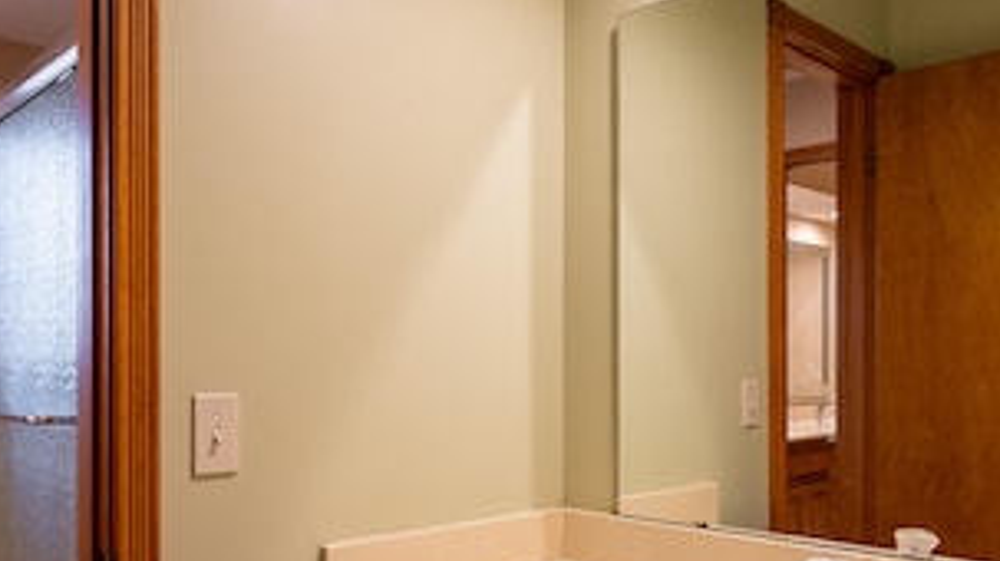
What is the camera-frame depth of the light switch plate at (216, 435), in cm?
135.3
